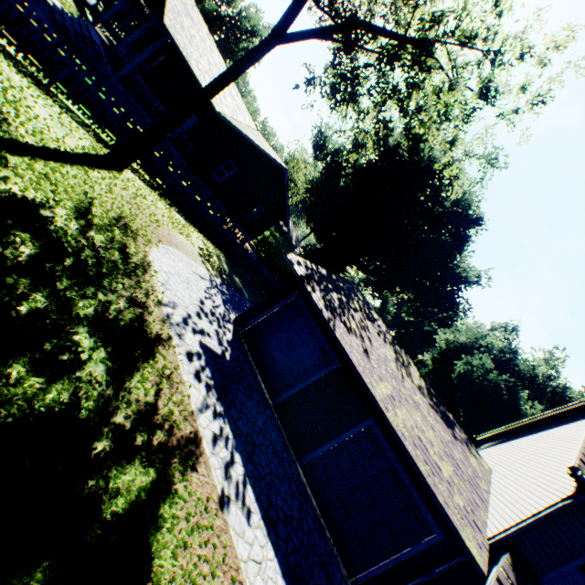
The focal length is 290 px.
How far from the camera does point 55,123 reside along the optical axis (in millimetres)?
8547

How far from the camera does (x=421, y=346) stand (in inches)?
2665

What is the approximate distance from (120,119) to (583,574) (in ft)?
93.0

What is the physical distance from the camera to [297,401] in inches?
422

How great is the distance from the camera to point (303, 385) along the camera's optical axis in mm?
10867

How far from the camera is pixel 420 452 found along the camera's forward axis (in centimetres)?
844

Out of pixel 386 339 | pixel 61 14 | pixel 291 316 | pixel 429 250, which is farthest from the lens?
pixel 429 250

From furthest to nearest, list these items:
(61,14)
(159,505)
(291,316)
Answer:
1. (61,14)
2. (291,316)
3. (159,505)

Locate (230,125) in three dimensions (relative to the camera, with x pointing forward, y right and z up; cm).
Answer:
(1766, -372, 1007)

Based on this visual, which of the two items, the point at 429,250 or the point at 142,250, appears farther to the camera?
the point at 429,250

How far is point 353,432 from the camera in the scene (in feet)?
32.1

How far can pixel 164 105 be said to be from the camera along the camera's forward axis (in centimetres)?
1977

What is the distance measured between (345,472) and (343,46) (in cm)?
1393

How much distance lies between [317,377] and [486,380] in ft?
112

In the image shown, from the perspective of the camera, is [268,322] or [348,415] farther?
[268,322]

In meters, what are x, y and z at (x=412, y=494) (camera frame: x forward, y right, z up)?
(8.71, 3.58, -6.00)

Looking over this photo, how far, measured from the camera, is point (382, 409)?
8.57 meters

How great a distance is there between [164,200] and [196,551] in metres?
13.2

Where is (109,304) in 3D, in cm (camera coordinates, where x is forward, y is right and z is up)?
(607, -380, -26)

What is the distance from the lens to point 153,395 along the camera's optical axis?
571cm

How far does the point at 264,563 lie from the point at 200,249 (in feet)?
39.7

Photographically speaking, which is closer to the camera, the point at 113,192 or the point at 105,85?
the point at 113,192

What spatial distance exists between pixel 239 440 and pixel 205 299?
539cm
